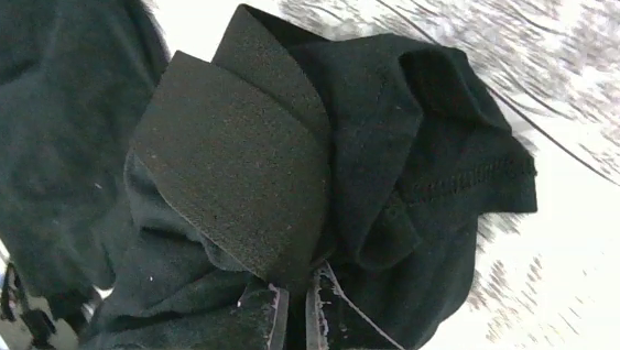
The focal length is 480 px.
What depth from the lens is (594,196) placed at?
0.133 metres

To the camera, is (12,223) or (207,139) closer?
(207,139)

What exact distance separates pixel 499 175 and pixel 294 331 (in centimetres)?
7.8

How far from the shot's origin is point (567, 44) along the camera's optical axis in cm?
13.3

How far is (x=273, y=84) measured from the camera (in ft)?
0.400

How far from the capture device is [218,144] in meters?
0.114

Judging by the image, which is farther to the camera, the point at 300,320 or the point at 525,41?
the point at 525,41

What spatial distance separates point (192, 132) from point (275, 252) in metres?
0.036

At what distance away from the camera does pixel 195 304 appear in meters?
0.123

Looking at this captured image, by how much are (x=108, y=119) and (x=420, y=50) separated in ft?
0.444

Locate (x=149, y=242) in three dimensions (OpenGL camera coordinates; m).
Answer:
(-0.045, -0.019, -0.131)

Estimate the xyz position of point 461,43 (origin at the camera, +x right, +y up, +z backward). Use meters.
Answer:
(0.045, 0.039, -0.146)

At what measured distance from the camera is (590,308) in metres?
0.137

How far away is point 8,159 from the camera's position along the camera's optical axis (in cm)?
20.2

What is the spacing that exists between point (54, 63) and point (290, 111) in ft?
0.412

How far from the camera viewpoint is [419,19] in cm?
15.2

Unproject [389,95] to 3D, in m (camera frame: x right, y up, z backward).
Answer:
(0.020, 0.020, -0.124)

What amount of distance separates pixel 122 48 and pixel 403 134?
0.130 metres

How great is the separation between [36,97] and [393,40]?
14.9cm

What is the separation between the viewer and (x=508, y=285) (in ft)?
0.482

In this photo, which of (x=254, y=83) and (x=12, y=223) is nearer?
(x=254, y=83)

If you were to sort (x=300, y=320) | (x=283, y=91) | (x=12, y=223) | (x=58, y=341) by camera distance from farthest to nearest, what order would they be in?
1. (x=58, y=341)
2. (x=12, y=223)
3. (x=283, y=91)
4. (x=300, y=320)

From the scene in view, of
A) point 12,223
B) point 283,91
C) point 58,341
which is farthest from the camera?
point 58,341
